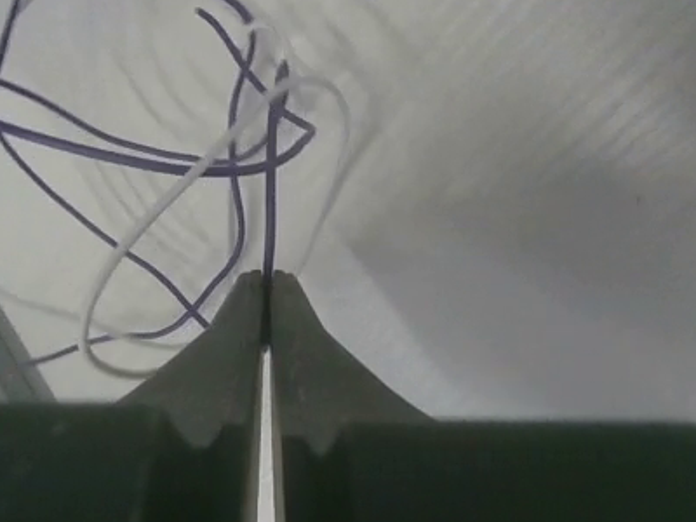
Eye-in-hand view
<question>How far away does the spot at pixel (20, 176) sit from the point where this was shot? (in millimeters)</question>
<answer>227</answer>
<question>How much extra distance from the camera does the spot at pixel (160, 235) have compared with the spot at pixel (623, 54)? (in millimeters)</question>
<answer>64</answer>
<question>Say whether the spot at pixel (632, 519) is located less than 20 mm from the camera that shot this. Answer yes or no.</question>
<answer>No.</answer>
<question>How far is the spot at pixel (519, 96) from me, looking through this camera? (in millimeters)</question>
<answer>149</answer>
